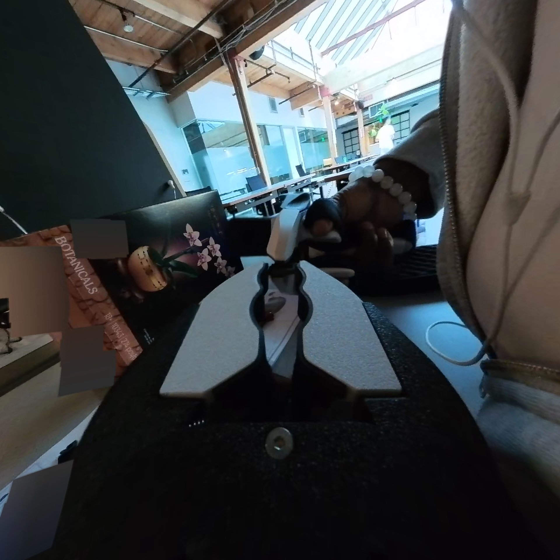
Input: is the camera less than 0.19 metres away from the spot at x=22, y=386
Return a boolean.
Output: false
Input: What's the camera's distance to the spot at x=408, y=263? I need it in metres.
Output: 0.347
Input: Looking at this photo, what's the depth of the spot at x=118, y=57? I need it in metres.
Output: 3.452
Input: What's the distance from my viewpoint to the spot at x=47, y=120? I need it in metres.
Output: 0.353
